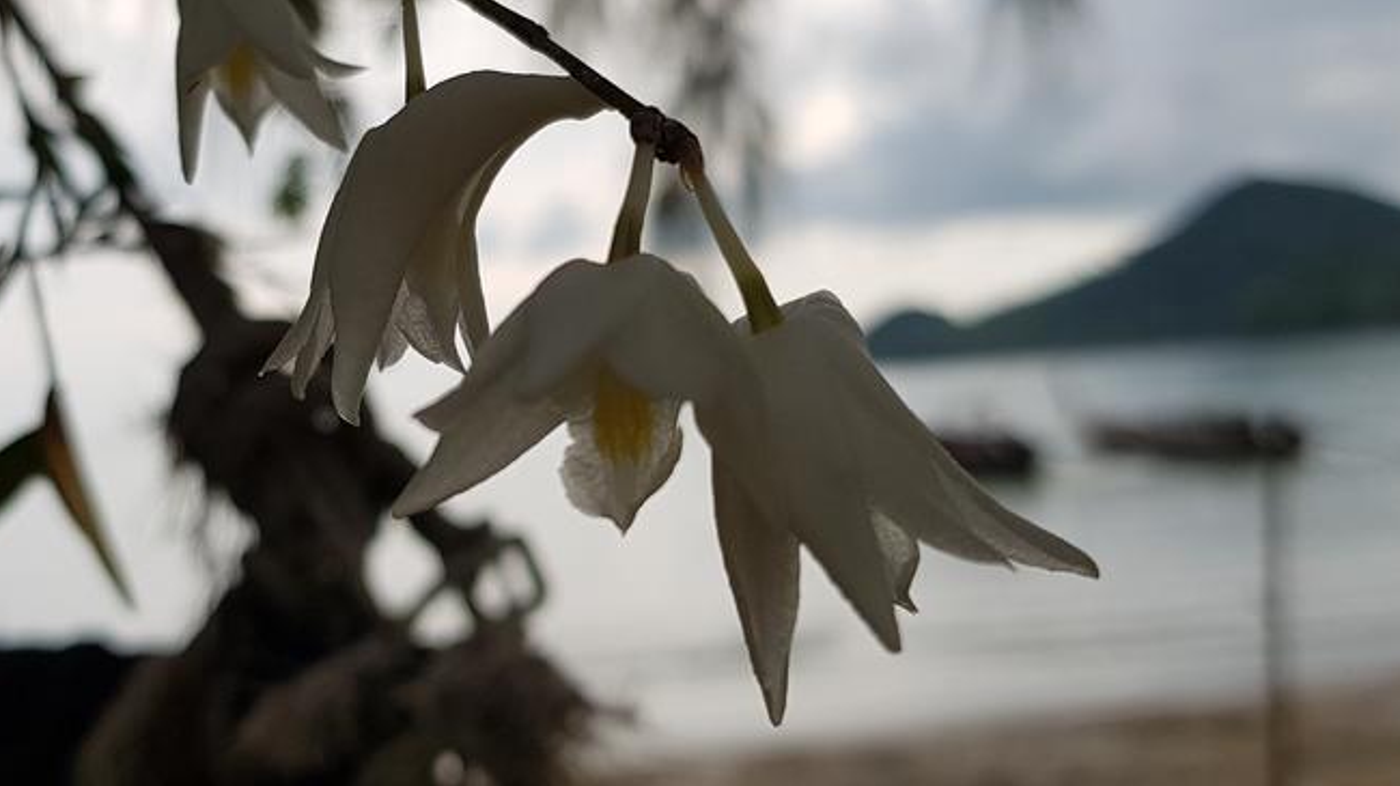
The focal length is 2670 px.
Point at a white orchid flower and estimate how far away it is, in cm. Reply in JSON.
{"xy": [841, 487], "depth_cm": 28.8}
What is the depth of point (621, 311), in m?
0.293
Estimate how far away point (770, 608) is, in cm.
30.2
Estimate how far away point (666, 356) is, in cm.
29.1
